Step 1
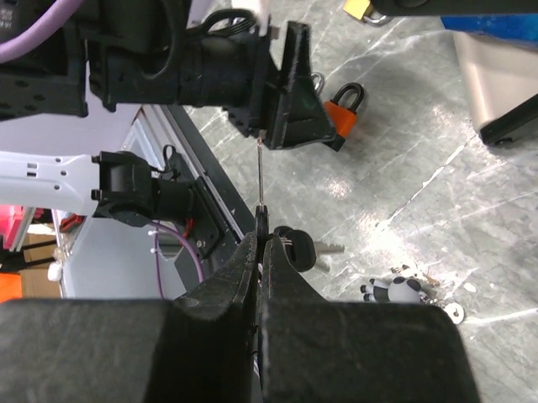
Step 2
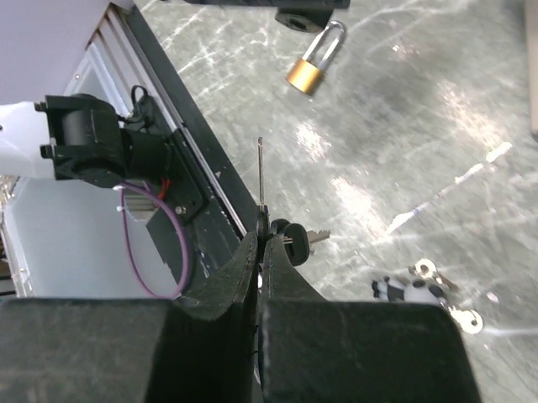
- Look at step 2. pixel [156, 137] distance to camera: 42.4cm
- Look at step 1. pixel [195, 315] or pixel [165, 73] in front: pixel [195, 315]
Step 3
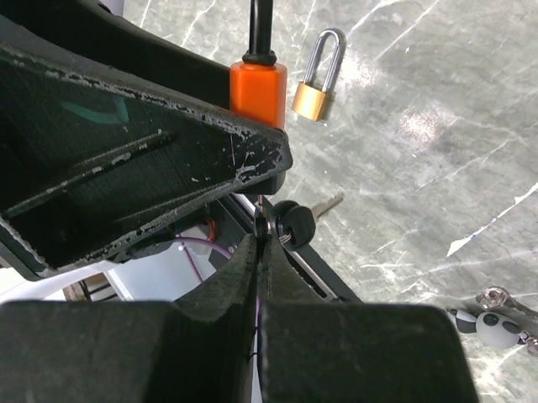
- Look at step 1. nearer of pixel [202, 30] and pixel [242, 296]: pixel [242, 296]
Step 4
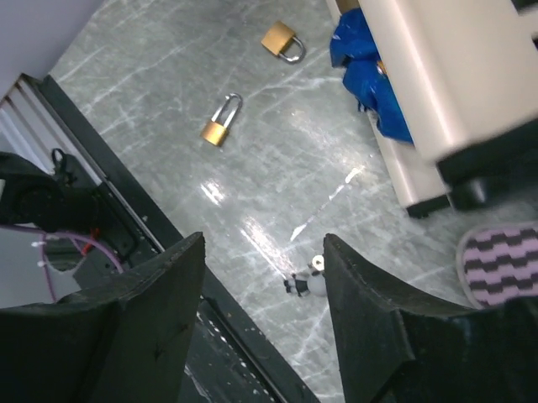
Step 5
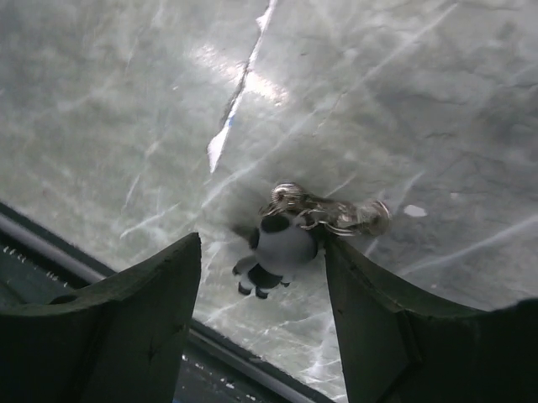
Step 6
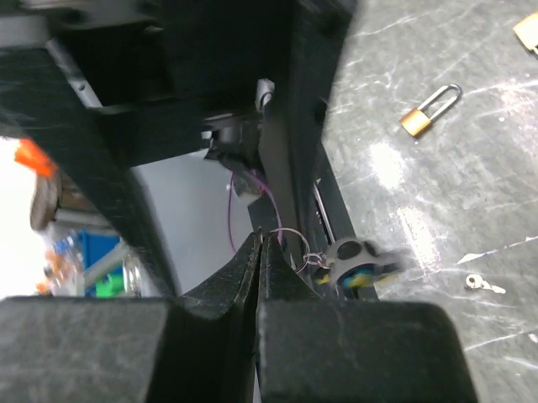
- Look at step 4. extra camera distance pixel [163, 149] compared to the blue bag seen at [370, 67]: 19.5cm
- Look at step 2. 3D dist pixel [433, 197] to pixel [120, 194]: 42.9cm
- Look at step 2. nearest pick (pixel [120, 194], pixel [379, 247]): pixel [379, 247]
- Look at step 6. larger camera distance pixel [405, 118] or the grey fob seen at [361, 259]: pixel [405, 118]
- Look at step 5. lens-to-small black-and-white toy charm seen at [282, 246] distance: 13.9cm
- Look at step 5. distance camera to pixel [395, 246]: 14.1cm
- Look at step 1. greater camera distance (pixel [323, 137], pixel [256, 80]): pixel [323, 137]
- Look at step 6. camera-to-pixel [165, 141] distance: 15.6cm
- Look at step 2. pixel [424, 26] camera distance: 27.9cm
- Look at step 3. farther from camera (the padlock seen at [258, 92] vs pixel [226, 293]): the padlock seen at [258, 92]
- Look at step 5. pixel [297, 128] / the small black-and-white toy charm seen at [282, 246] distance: 4.9cm
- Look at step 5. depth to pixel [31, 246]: 23.8cm
